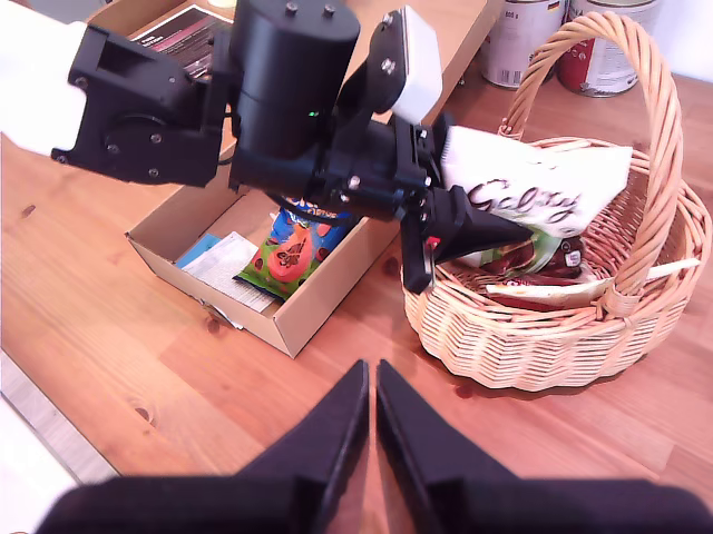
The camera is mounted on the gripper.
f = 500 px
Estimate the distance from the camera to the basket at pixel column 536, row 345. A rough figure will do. 335 mm
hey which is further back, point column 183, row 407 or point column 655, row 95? point column 183, row 407
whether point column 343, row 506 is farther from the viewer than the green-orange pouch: no
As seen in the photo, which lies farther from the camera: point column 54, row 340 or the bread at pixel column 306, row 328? I can't find the bread in this picture.
